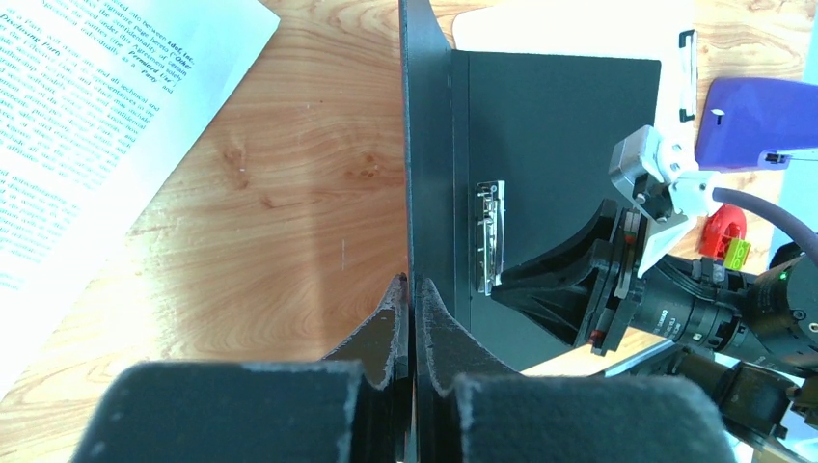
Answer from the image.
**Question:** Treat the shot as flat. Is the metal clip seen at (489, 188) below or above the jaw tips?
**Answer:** Above.

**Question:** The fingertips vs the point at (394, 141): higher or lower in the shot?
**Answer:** Lower.

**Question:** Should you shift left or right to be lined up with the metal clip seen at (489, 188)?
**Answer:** Right.

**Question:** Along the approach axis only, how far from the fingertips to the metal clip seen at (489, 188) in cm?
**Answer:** 16.5 cm.

